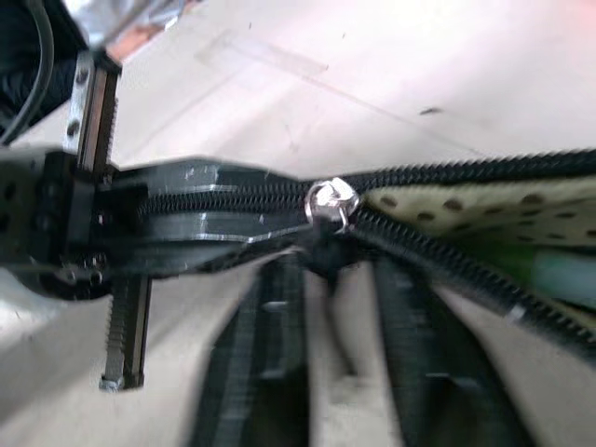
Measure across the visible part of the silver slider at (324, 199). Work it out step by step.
True span ≈ 1.1 cm
Edges: (308, 191), (351, 214)
Span in pixels = √((351 − 308)² + (214 − 191)²) = 49 px
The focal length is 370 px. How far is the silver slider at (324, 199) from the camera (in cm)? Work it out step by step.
Distance from the camera = focal length × true span / span in pixels = 370 × 1.1 / 49 = 8.3 cm
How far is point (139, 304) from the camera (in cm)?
12.3
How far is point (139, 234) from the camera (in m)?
0.116
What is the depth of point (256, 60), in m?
0.375
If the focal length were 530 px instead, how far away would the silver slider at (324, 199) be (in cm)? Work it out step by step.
Distance from the camera = focal length × true span / span in pixels = 530 × 1.1 / 49 = 11.9 cm
